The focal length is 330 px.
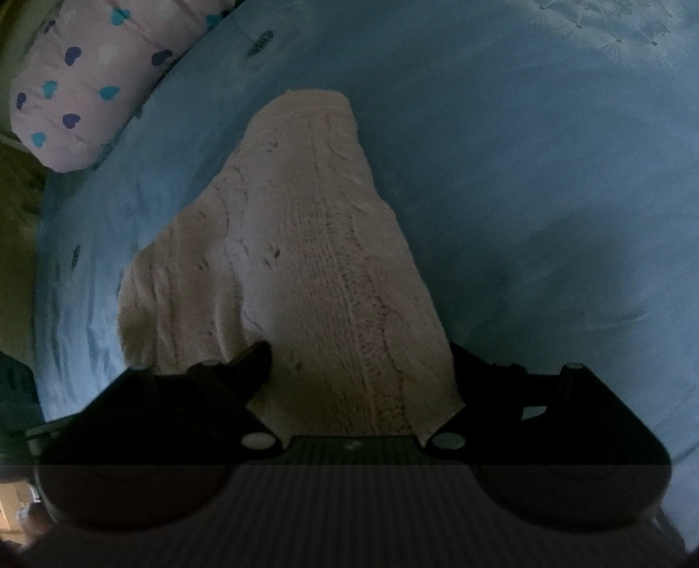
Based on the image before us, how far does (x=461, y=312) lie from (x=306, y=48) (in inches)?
12.38

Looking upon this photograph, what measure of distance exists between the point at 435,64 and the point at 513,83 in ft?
0.211

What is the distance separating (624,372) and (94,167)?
0.990 meters

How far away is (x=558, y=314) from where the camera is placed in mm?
141

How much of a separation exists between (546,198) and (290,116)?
16.0 cm

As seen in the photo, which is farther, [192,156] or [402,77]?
[192,156]

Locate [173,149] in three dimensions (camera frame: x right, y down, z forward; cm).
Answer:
(-25.4, -17.6, 37.7)

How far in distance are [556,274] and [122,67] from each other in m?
0.709

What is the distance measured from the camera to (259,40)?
1.128 feet

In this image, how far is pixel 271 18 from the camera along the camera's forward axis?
0.351 metres

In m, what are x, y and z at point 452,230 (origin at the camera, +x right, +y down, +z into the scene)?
(0.055, -0.025, 0.176)

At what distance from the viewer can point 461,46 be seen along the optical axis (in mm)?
199

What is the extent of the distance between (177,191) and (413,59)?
298 millimetres

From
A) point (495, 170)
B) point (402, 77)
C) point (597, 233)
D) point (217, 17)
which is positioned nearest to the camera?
point (597, 233)

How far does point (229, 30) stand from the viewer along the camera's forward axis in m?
0.405

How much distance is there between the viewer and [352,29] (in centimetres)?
26.4

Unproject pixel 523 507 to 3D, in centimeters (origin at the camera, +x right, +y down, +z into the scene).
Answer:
(2.7, 3.7, 3.6)

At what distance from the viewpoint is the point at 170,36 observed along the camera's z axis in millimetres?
396

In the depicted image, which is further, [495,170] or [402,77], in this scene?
[402,77]

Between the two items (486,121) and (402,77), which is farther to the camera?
(402,77)

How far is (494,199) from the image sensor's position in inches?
6.66

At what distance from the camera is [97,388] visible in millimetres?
378

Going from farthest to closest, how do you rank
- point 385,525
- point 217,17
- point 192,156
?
point 217,17, point 192,156, point 385,525
